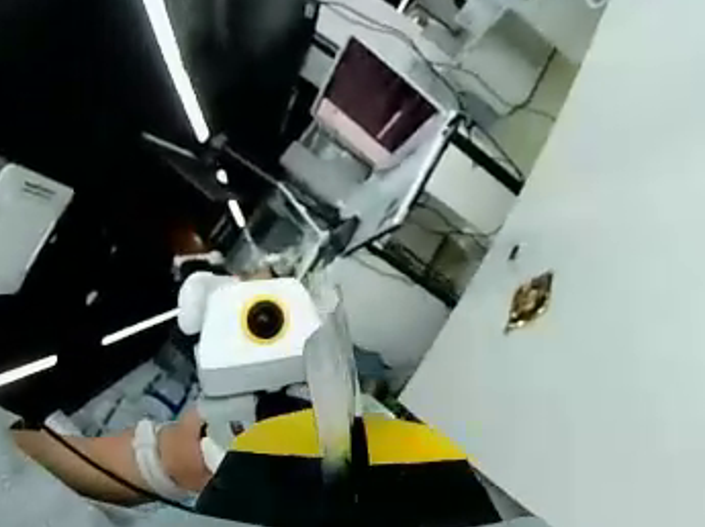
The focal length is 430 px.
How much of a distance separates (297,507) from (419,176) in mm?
681

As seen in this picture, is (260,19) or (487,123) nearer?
(260,19)

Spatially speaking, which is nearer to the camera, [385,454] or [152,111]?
[385,454]

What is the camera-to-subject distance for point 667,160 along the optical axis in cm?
31.4

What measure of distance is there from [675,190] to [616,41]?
0.43 meters

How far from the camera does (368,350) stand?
1844mm

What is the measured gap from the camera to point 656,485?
17.0 centimetres

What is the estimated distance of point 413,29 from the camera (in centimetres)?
428.9

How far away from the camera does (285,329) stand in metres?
0.24

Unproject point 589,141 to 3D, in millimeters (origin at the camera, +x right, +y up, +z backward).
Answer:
(307, 149, -481)

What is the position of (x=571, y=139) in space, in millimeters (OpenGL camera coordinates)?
(310, 167, -535)

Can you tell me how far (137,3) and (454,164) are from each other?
2292 mm

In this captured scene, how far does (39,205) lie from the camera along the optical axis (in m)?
2.34

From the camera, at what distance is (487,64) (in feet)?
10.51

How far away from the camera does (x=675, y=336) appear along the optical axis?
221mm

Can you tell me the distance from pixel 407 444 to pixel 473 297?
0.48 meters

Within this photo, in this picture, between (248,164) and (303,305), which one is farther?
(248,164)

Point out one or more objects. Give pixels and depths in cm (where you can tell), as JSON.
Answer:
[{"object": "small dark square packet", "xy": [528, 303], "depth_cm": 41.9}, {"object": "pouch", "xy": [332, 385]}]
